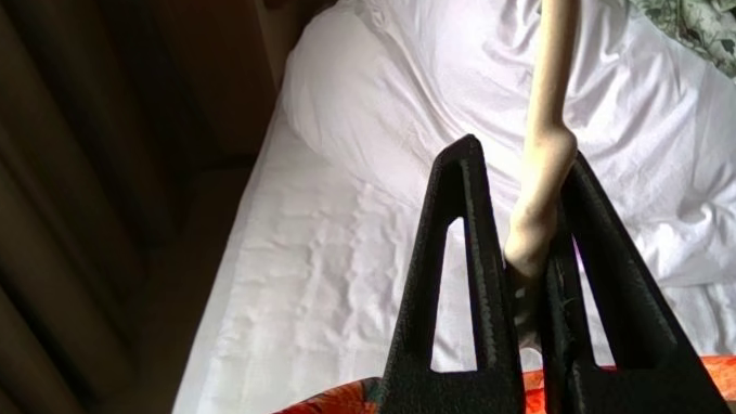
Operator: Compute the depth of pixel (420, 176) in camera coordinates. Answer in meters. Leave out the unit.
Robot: 1.107
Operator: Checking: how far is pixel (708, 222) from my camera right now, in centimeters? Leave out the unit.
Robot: 89.4
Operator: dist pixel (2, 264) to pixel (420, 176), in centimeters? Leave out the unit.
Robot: 96.2
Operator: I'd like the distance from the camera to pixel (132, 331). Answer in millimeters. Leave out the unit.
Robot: 1817
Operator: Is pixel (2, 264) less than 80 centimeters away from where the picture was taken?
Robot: No
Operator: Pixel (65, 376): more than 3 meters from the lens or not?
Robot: No
